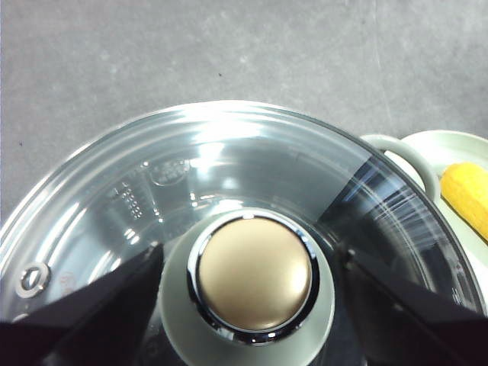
Prompt: If you set aside whichever of the corn at [465, 179] and the lid at [181, 167] is farther from the camera, is the corn at [465, 179] what remains?
Response: No.

Prompt: From the middle of the image, which direction, left or right, should a sideways sweep go so that it meets the corn at [465, 179] on its way to the border?
Response: Right.

Prompt: A rope from the camera is just long enough to reach the lid at [181, 167]. Would it reach the corn at [465, 179] too?
Response: No.

Prompt: Which vertical edge of the frame is the closest one to the plate at [444, 148], right or left?
Response: Right.

Prompt: Sorting the lid at [181, 167] and the corn at [465, 179] by pixel x in descending order, which comes first, the lid at [181, 167] or the corn at [465, 179]?
Response: The corn.

